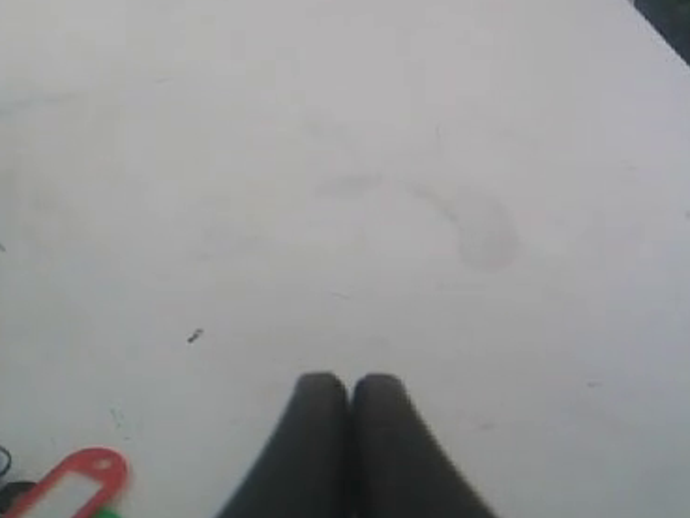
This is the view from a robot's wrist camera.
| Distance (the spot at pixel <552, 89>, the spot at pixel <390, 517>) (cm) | 41.3 |
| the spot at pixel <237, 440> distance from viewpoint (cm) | 31.0 |
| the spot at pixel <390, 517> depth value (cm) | 8.5 |
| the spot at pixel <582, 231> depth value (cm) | 38.7 |
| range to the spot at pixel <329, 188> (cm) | 41.1 |
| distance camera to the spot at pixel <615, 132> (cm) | 44.2 |
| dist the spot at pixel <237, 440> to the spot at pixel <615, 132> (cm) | 24.3 |
